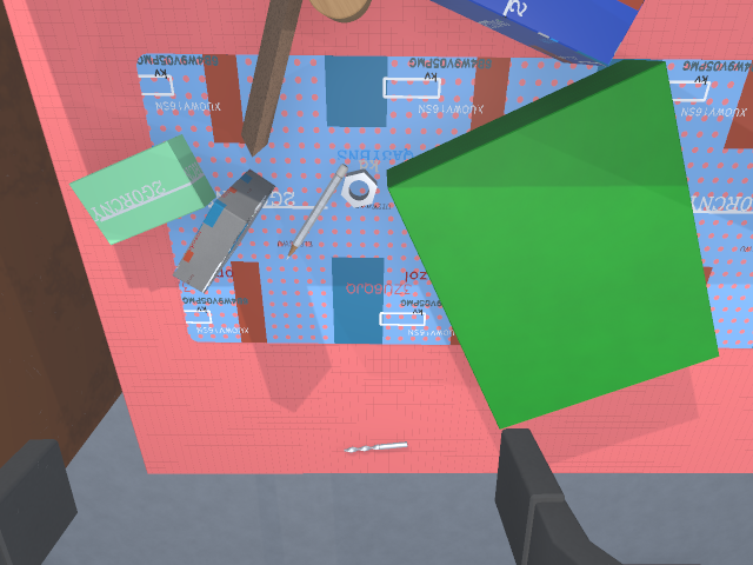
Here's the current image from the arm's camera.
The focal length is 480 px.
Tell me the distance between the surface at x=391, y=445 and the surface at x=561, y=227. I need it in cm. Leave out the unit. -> 29.4
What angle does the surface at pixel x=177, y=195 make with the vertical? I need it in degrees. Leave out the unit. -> 90
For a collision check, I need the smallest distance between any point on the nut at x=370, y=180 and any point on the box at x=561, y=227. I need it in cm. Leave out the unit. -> 1.1
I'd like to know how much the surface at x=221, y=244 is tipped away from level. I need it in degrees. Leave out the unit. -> 0
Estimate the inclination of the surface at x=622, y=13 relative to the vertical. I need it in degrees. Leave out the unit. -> 90
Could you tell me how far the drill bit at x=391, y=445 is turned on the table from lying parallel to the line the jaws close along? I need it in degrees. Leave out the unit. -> 8
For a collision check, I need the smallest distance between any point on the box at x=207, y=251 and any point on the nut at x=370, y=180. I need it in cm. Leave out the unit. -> 5.4
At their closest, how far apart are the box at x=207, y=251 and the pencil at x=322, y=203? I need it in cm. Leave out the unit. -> 3.5
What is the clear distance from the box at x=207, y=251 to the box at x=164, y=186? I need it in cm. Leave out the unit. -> 1.1
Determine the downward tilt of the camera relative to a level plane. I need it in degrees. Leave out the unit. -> 64
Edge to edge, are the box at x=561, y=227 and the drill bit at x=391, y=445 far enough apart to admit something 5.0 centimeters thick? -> Yes.
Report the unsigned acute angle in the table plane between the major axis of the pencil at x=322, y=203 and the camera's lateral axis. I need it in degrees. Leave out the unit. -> 57
